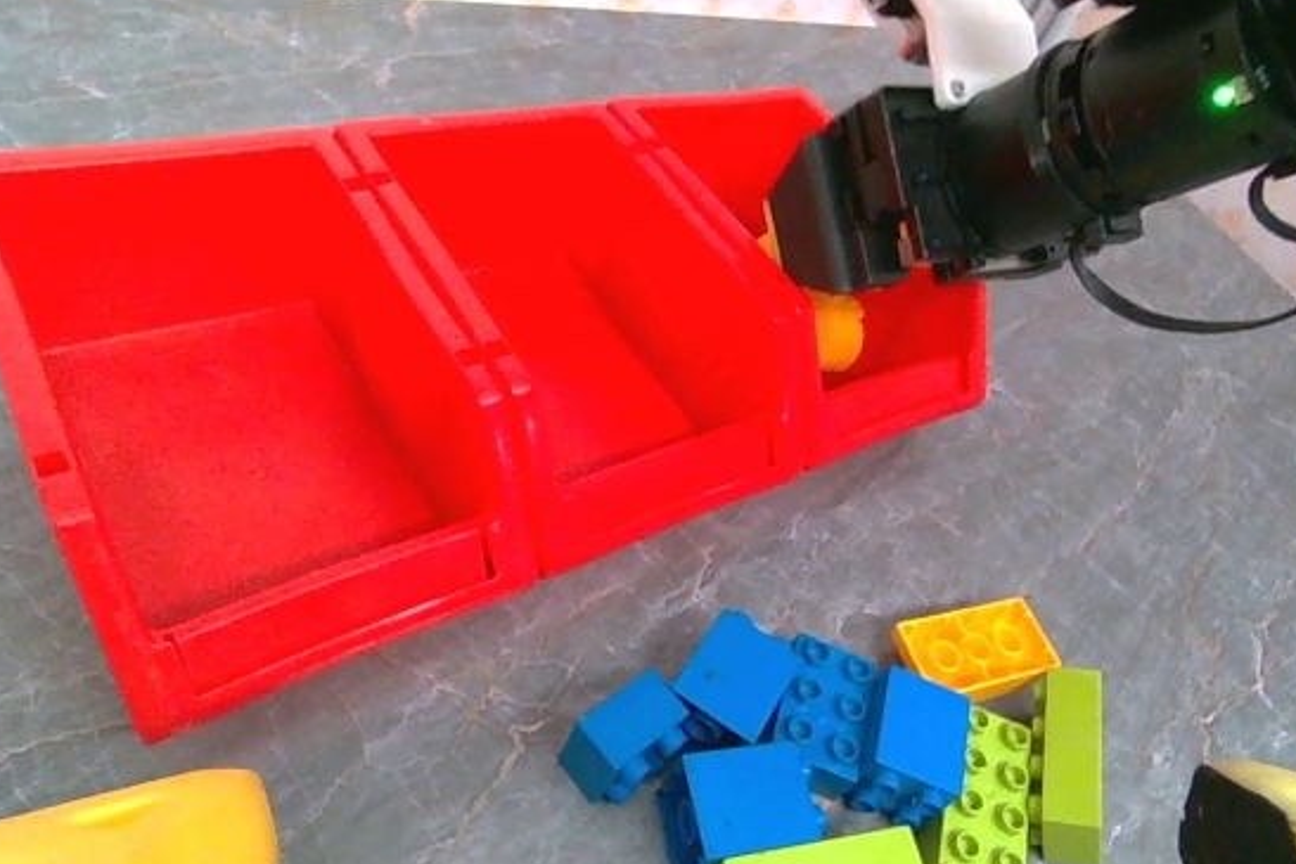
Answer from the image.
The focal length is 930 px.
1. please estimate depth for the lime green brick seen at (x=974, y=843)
Estimated at 30.6cm.
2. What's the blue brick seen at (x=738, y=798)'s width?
About 3.0cm.
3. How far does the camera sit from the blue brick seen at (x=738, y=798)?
That's 28.0cm.
